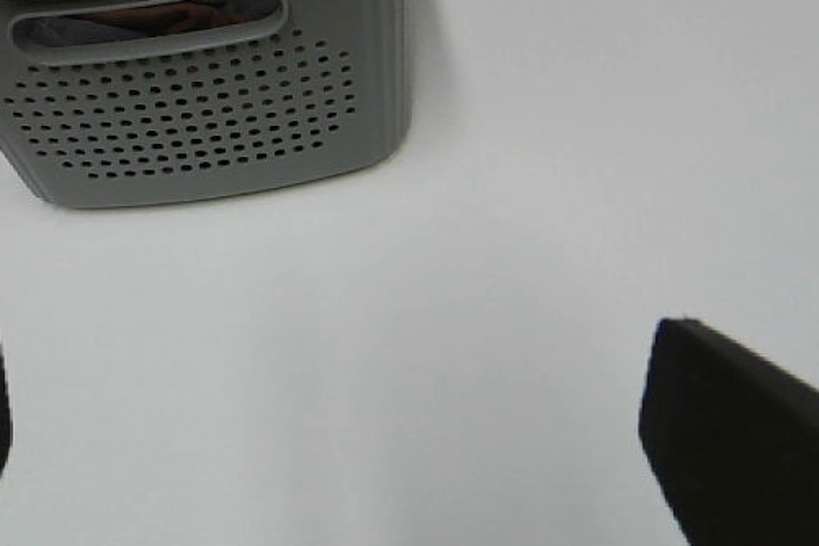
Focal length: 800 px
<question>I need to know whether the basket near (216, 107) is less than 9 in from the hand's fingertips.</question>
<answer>No</answer>
